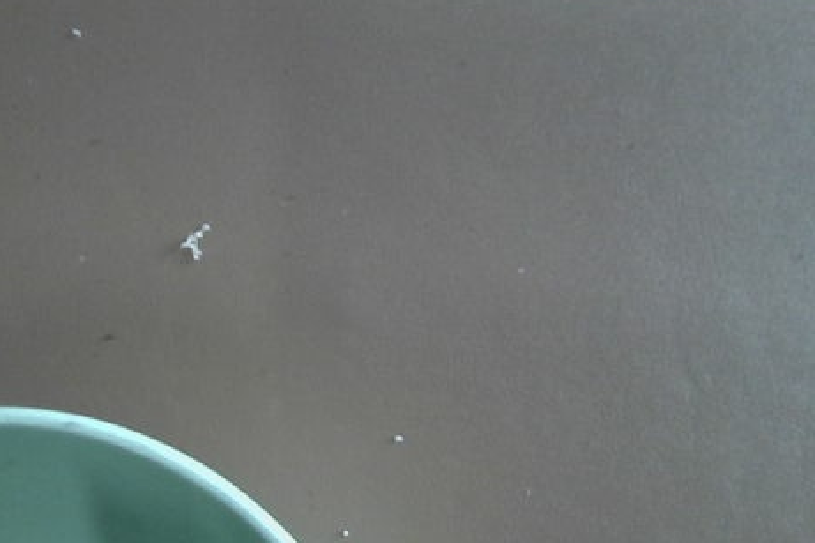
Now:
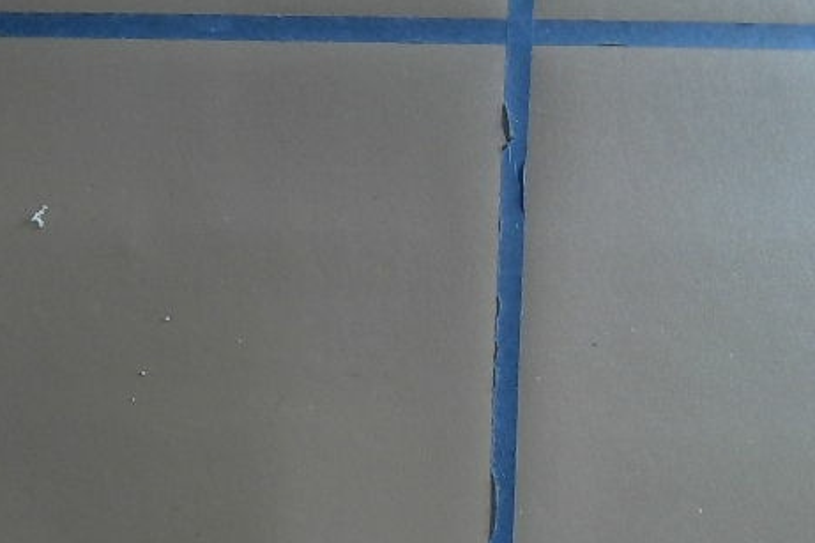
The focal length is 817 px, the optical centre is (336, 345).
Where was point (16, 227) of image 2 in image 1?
[153, 257]
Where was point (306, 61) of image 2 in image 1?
[682, 16]
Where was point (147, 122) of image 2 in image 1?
[396, 100]
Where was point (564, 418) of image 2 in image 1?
out of view
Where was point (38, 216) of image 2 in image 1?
[192, 242]
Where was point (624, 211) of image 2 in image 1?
out of view
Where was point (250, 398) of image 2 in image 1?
out of view
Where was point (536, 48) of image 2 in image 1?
out of view
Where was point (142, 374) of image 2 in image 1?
[341, 535]
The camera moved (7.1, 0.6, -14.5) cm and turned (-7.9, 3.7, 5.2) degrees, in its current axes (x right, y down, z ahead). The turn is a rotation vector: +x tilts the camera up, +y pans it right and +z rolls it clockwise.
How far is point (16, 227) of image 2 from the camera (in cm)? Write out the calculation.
Same point in image 1: (153, 257)
Lens distortion: small
Without the rotation = (153, 257) rotated by (7.9, -3.7, -5.2) degrees = (79, 158)
Parallax in y = 158 - 227 = -69 px
Pixels from centre = 158 - 345 = -187 px
Depth = (focal length * move down - pixels from centre * move ahead) / parallax = (817 * 0.6 - (-187) * (-14.5)) / (-69) = (490.2 - 2711.5) / (-69) = -2221.3 / (-69) = 32.2 cm
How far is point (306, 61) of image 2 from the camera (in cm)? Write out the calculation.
Same point in image 1: (682, 16)
Lens distortion: small
Without the rotation = (682, 16) rotated by (7.9, -3.7, -5.2) degrees = (606, -143)
Parallax in x = 606 - 306 = 300 px
Pixels from centre = 606 - 336 = 270 px
Depth = (focal length * move right - pixels from centre * move ahead) / parallax = (817 * 7.1 - 270 * (-14.5)) / 300 = (5800.7 - (-3915)) / 300 = 9715.7 / 300 = 32.4 cm
